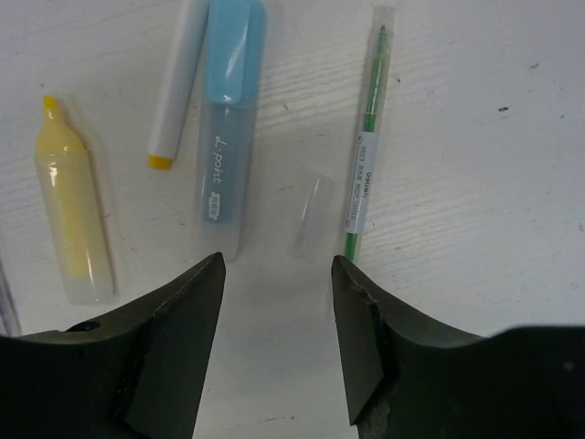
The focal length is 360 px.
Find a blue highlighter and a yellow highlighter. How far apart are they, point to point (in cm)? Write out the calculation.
Blue highlighter: pixel (228, 120), depth ≈ 15.7 cm
Yellow highlighter: pixel (73, 201), depth ≈ 17.0 cm
Gap in the image plane ≈ 8.4 cm
Depth gap = 17.0 - 15.7 = 1.3 cm
Distance = √(gap in the image plane² + depth gap²) = √(8.4² + 1.3²) = 8.5 cm
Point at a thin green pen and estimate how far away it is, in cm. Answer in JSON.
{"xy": [366, 138], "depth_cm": 16.9}
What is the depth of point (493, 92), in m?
0.165
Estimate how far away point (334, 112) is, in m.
0.169
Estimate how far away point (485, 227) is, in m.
0.181
